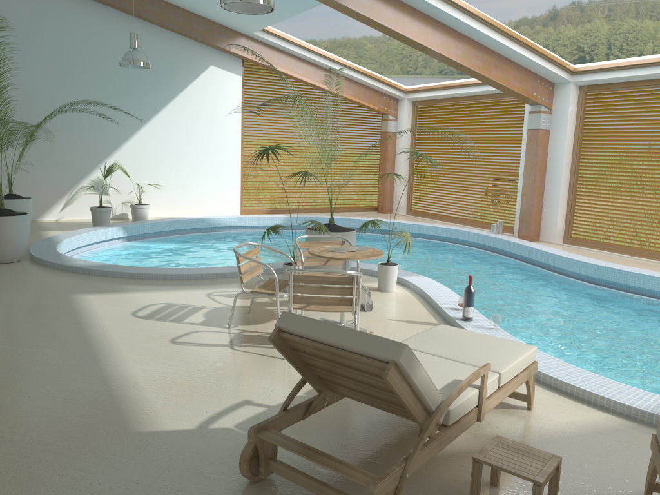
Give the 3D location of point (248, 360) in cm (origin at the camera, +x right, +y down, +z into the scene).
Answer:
(-63, 88, 444)

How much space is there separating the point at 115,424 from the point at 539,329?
472 cm

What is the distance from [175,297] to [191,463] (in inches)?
135

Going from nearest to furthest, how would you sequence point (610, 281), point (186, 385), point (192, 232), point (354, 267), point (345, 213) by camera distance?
point (186, 385) < point (354, 267) < point (610, 281) < point (192, 232) < point (345, 213)

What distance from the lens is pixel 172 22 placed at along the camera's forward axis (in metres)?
12.0

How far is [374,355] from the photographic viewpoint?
2.36 m

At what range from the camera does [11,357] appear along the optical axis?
4.33 m

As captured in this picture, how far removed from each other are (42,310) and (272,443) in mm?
3737

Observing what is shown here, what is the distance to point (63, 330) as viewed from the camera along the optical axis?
4995mm

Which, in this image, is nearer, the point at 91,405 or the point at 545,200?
the point at 91,405

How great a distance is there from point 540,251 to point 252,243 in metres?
6.19

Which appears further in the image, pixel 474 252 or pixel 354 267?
pixel 474 252

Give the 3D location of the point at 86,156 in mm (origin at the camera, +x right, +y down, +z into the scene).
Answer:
(-5077, -1903, 11927)

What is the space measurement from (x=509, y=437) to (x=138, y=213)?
10221 millimetres

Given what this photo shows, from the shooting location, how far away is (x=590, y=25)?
55.9 ft

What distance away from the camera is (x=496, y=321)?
16.9 feet

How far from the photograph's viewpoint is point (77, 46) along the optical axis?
453 inches

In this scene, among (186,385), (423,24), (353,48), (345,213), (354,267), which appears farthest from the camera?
(353,48)

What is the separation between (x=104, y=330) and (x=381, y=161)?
37.5 ft

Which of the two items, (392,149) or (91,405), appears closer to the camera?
(91,405)

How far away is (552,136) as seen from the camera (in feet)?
36.3

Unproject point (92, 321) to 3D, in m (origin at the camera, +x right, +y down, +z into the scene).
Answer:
(-2.19, 0.69, 5.26)

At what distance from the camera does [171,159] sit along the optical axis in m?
12.8
